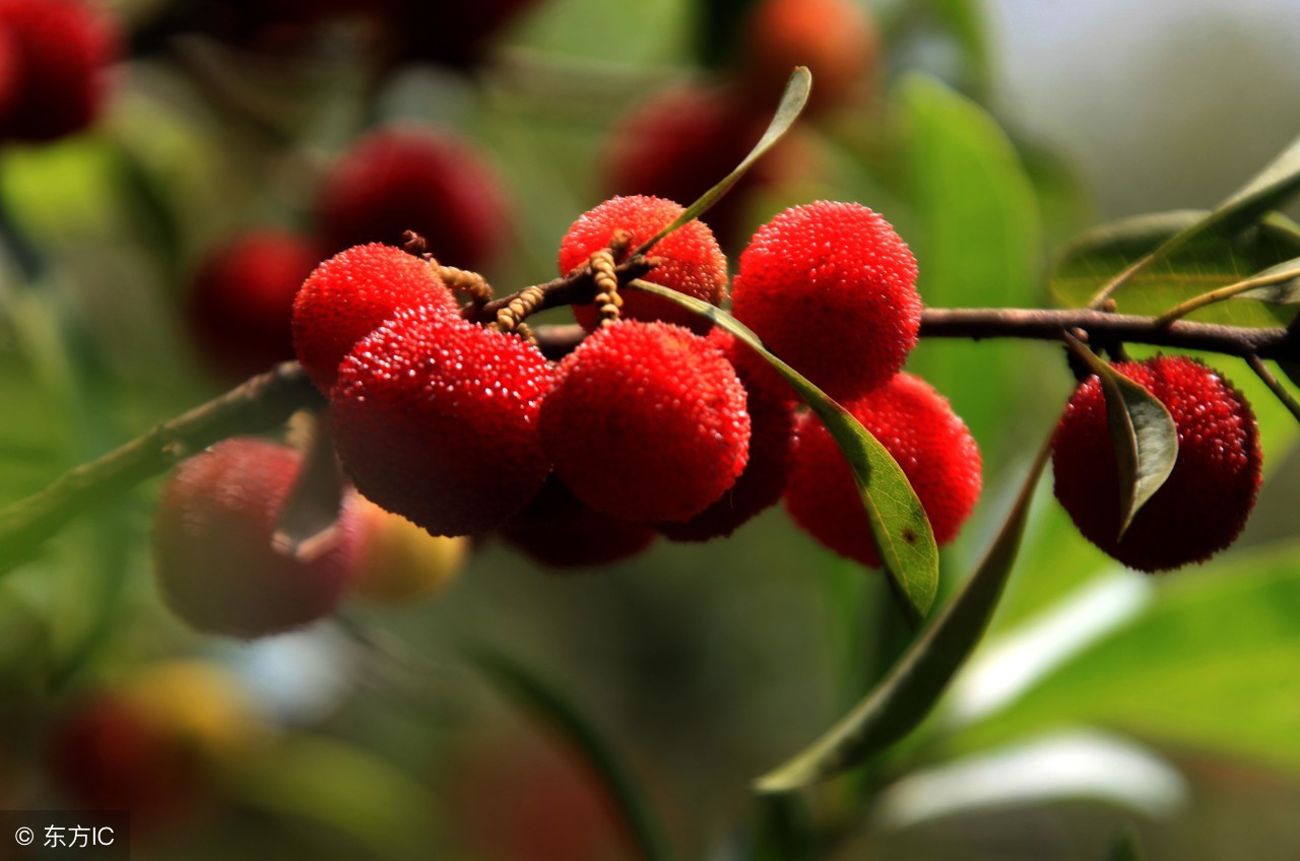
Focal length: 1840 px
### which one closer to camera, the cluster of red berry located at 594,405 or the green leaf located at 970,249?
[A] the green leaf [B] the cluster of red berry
[B] the cluster of red berry

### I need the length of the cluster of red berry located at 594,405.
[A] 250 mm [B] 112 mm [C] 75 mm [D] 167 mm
[C] 75 mm

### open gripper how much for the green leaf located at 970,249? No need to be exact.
20 mm

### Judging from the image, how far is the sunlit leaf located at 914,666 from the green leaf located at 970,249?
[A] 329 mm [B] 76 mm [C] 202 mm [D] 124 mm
[D] 124 mm

